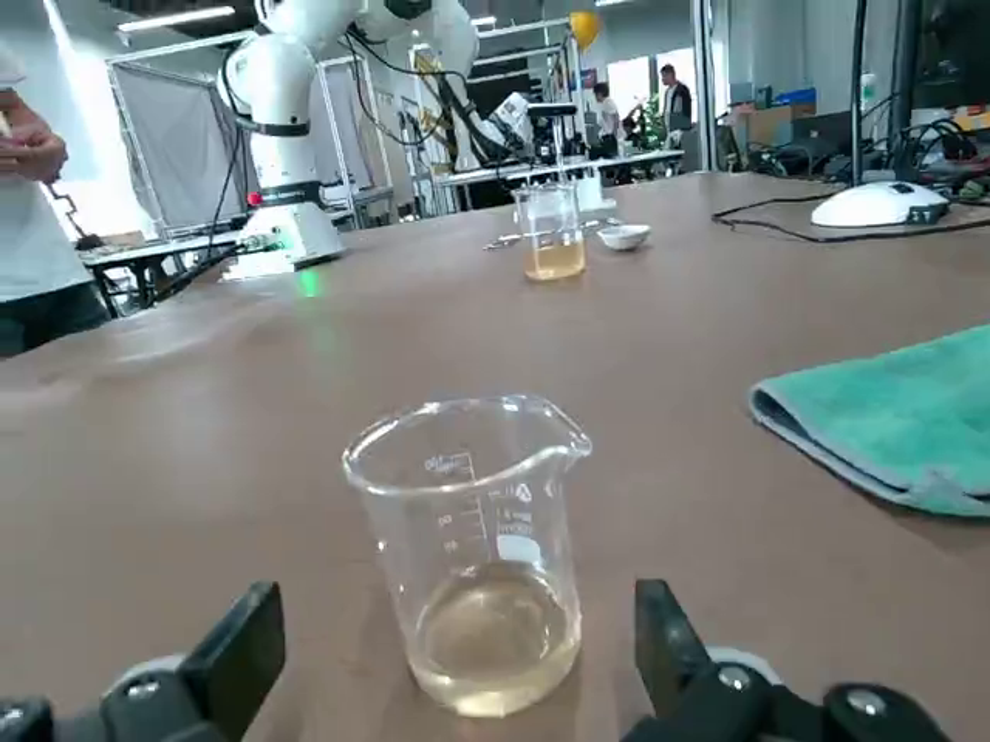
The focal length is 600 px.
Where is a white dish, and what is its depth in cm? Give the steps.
Pixel: (630, 235)
Endpoints: (603, 240), (649, 234)
Apparent size = √((649 - 603)² + (240 - 234)²) = 46 px
Physical size ≈ 5.7 cm
Distance = focal length × physical size / apparent size = 600 × 5.7 / 46 = 74.3 cm
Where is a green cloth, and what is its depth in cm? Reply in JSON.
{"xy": [894, 421], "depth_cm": 24.7}
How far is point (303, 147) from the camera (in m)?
1.103
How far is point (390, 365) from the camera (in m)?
0.469
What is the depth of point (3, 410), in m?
0.520
